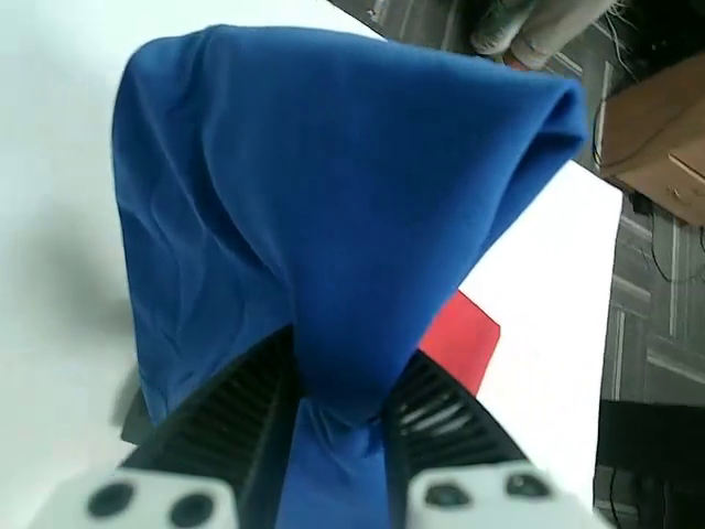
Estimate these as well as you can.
In this image, the depth of point x=589, y=42 is roughly 173 cm.
The distance from the camera to the red shirt located at x=461, y=335 is 32 cm.
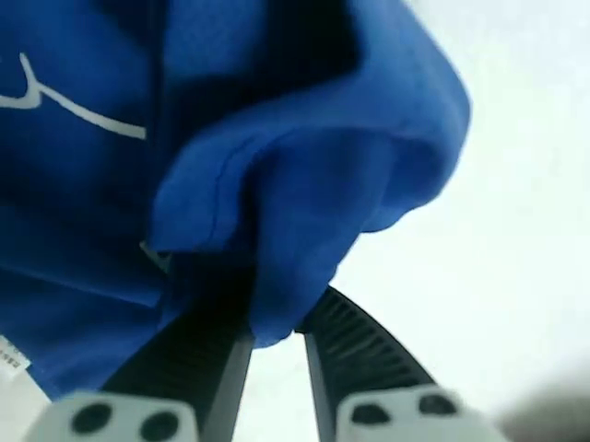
In this image, the depth of point x=64, y=75 is roughly 10 cm.
The distance from the camera to point x=536, y=98 is 12 cm.
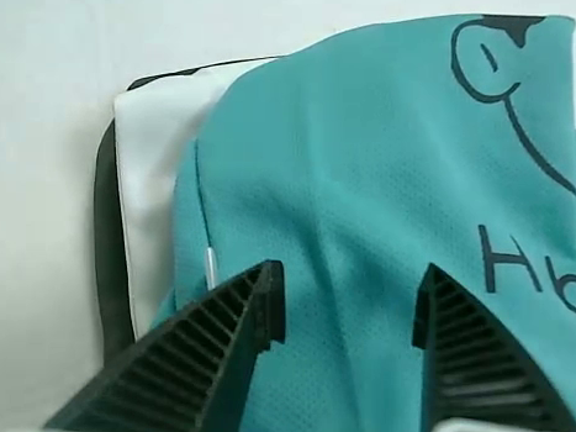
In this image, the depth of the teal shirt located at x=389, y=215 is roughly 14 cm.
The distance from the camera to point x=470, y=77 is 16 cm.
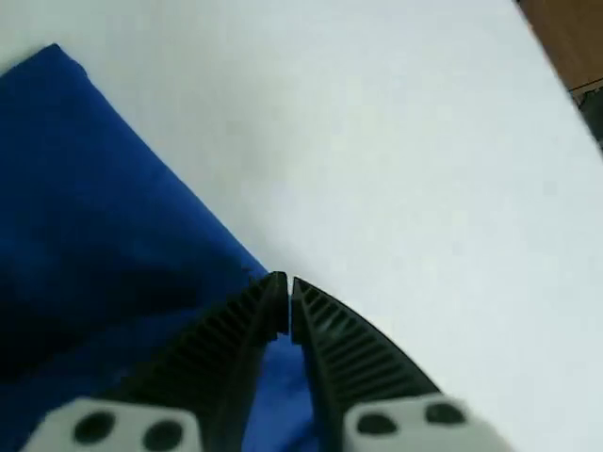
In this image, the depth of the blue shirt located at x=95, y=206 is roughly 15 cm.
The distance from the camera to point x=356, y=66 is 19 cm.
